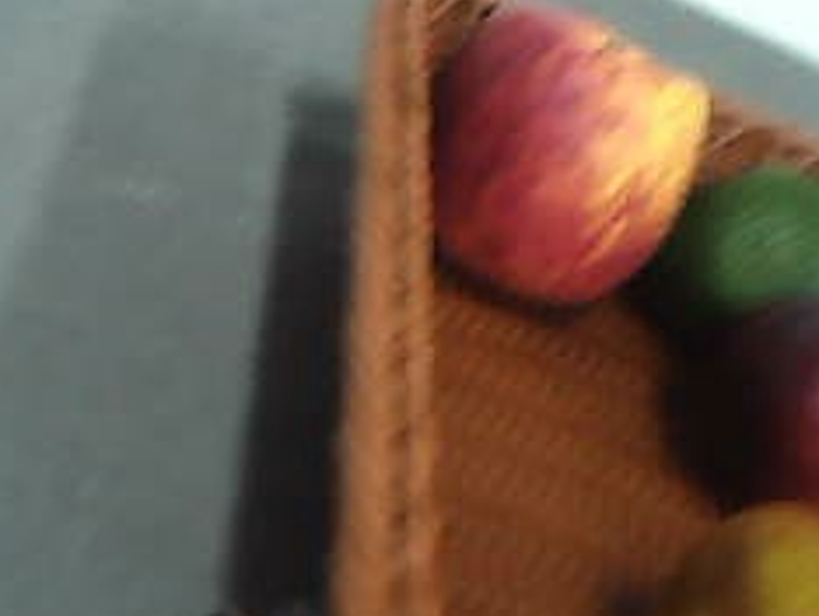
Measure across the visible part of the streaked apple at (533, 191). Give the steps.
Real size ≈ 6.9 cm
Opposite edges: (485, 280), (617, 37)
Apparent size = √((617 − 485)² + (280 − 37)²) = 277 px
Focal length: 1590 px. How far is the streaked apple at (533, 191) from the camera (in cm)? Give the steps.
Depth = focal length × real size / apparent size = 1590 × 6.9 / 277 = 39.6 cm
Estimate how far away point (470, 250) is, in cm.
40.2
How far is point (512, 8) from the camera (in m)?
0.417
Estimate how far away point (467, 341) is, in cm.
39.7
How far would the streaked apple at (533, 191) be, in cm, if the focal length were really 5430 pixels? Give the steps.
Depth = focal length × real size / apparent size = 5430 × 6.9 / 277 = 135.3 cm
